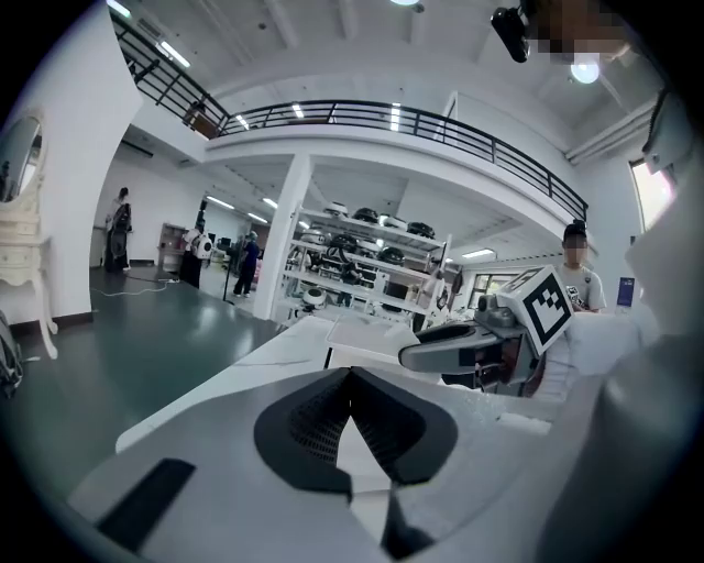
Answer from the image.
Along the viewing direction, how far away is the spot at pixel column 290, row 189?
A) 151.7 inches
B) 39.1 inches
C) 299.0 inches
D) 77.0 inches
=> D
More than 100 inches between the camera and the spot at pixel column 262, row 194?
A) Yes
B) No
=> A
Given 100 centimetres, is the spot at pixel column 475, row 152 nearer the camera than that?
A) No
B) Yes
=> A
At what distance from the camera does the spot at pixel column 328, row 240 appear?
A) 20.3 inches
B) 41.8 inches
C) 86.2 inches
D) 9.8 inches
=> C
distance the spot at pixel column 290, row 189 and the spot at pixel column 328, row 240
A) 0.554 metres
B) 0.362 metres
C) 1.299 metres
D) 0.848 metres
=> D
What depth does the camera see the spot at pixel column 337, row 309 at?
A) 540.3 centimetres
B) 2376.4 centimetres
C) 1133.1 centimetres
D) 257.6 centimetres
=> D
